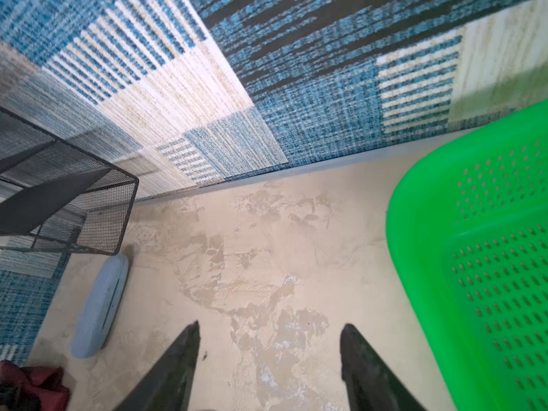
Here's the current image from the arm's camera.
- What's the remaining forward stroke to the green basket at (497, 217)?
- 12.6 cm
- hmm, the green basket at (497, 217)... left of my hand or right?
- Right
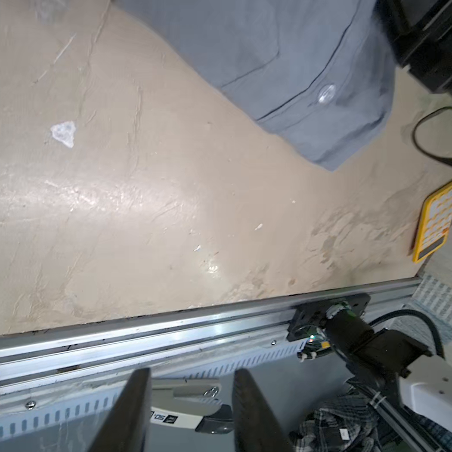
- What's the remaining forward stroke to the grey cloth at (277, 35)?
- 14.7 cm
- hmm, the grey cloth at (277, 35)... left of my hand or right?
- Right
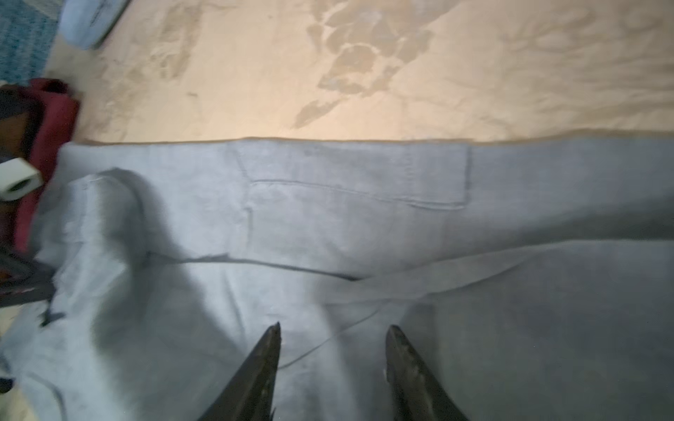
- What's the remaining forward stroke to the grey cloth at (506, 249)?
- 1.8 cm
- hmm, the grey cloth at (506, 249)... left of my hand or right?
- Right
